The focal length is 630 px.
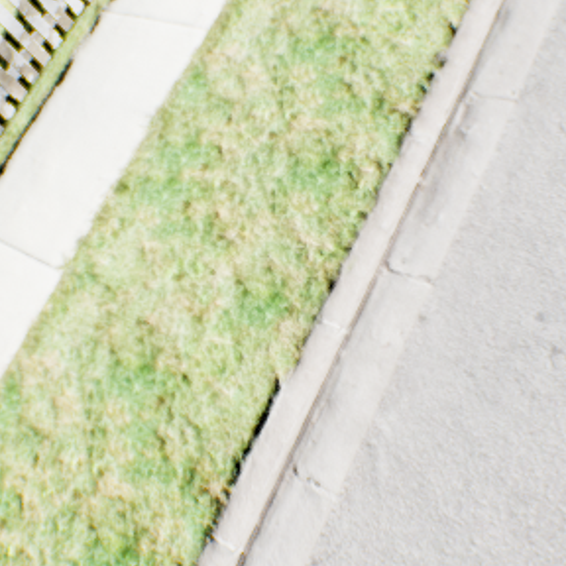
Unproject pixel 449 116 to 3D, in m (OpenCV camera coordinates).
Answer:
(1.10, -1.11, 4.13)

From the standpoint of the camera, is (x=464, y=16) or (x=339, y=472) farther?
(x=464, y=16)

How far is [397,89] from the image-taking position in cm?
421

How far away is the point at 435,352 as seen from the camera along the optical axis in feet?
12.0

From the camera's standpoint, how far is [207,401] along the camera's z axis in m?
3.85

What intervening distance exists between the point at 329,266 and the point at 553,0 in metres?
2.40

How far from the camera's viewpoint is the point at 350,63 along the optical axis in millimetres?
4410

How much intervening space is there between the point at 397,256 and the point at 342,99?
4.00ft

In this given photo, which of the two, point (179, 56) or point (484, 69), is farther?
point (179, 56)

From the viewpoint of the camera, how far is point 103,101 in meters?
5.08

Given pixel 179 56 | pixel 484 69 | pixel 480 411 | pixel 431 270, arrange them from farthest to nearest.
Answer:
pixel 179 56 → pixel 484 69 → pixel 431 270 → pixel 480 411

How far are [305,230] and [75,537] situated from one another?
2.32m

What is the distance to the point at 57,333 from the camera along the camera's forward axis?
14.4 ft

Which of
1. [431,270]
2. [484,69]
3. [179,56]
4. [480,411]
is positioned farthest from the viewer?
[179,56]

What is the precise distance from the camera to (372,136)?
414 centimetres

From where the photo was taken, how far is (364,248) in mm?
3879

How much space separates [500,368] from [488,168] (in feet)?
4.18

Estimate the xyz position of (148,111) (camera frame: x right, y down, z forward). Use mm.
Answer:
(-1062, -1369, 4877)

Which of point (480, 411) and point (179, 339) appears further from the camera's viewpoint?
point (179, 339)

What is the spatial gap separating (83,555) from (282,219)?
7.75 feet

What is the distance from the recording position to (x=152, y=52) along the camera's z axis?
5099mm

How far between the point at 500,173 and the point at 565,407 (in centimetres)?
145

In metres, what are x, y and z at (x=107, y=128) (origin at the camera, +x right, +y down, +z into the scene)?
(-1.41, -1.25, 4.95)
